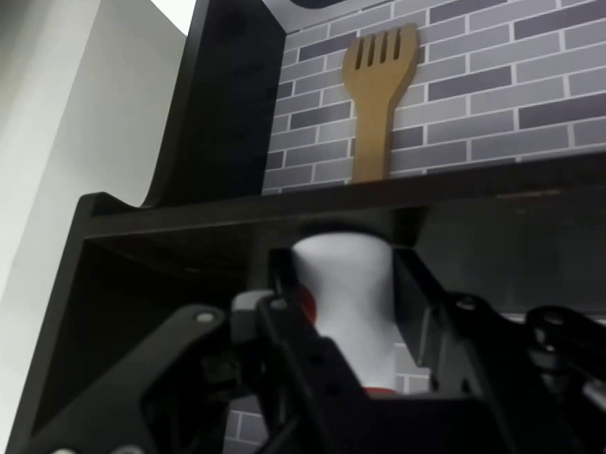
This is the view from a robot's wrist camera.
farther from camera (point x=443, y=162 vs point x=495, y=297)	point x=443, y=162
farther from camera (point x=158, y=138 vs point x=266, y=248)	point x=158, y=138
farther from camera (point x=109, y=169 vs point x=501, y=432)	point x=109, y=169
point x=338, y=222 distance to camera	157 mm
